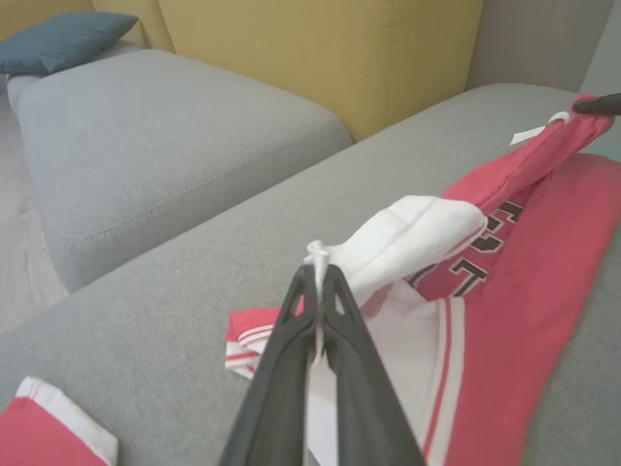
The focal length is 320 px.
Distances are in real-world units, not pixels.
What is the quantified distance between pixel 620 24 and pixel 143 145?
1.03 m

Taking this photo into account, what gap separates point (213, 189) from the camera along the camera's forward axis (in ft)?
1.67

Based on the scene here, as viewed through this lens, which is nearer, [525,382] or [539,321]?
[525,382]

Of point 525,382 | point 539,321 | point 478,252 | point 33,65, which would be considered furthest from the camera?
point 33,65

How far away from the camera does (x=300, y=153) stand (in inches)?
22.92

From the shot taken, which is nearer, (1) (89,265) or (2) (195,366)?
(2) (195,366)

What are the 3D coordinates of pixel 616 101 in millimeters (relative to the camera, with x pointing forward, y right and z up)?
(287, 293, 126)

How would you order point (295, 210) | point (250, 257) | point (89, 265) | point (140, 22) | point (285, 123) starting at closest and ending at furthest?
point (250, 257) → point (295, 210) → point (89, 265) → point (285, 123) → point (140, 22)

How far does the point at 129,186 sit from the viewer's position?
482 mm

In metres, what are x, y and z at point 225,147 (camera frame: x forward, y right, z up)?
(0.544, -0.143, 0.145)

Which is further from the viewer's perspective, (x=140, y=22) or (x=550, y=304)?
(x=140, y=22)

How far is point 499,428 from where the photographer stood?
160mm

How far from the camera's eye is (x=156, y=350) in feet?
0.79

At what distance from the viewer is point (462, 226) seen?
0.16 metres

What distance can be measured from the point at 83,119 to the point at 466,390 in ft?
2.75

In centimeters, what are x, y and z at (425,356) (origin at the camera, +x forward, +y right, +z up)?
(19.1, 7.1, -7.7)

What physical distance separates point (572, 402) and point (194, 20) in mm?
1294

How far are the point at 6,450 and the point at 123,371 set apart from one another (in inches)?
3.20

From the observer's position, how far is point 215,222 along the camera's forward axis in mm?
377

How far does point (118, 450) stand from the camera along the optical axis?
18.9 cm

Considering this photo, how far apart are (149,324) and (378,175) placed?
0.28 m

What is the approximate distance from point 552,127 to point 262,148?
411mm

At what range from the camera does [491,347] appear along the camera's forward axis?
7.66 inches
